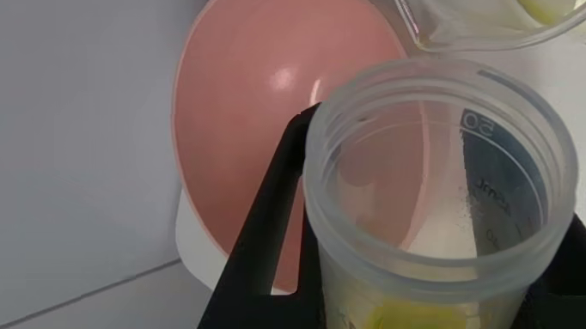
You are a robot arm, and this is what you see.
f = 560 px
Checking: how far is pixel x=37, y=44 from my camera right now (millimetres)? The camera is 299 mm from pixel x=37, y=44.
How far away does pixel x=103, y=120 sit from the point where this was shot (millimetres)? 351 mm from the camera.
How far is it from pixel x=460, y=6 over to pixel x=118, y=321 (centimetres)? Straight line: 34.0 cm.
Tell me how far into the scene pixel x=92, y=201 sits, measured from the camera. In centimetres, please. Somewhere near 37.1 cm.
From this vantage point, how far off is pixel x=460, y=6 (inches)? 10.5 in.
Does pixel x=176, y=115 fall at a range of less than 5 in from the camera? Nope
